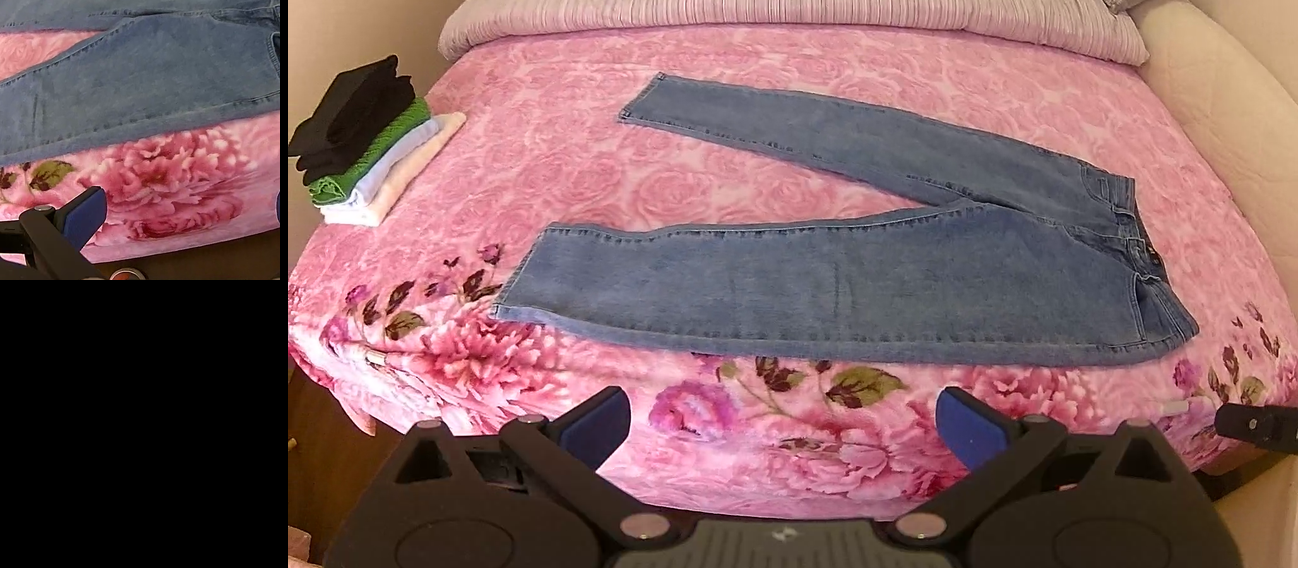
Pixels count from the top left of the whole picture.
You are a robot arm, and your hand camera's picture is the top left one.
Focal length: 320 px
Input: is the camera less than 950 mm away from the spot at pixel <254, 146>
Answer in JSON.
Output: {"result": true}
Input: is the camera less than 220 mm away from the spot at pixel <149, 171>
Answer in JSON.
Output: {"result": false}
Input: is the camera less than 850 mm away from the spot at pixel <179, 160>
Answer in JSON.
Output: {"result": true}
